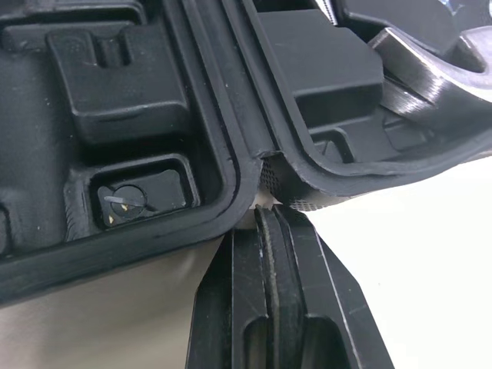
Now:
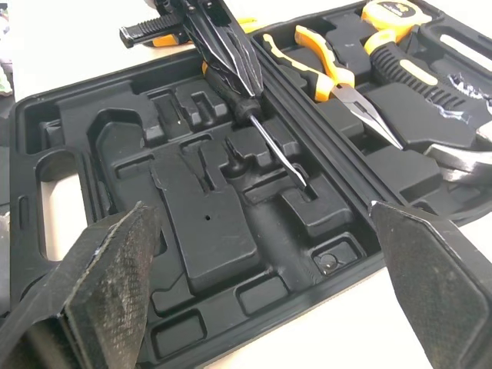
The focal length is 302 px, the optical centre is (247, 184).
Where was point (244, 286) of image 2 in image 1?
out of view
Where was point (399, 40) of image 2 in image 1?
out of view
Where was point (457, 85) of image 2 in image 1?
out of view
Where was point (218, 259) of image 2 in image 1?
out of view
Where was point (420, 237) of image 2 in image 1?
on the gripper
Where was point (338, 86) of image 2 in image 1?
out of view
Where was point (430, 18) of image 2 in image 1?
out of view
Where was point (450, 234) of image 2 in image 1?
on the gripper
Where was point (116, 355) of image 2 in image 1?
out of view
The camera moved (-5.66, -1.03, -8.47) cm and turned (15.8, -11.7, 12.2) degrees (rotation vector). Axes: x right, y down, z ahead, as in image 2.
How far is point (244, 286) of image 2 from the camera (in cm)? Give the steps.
In image 1: out of view, so can't triangulate
Estimated depth ≈ 15.8 cm
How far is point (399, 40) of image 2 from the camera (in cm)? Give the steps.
In image 1: out of view, so can't triangulate
Estimated depth ≈ 26.9 cm
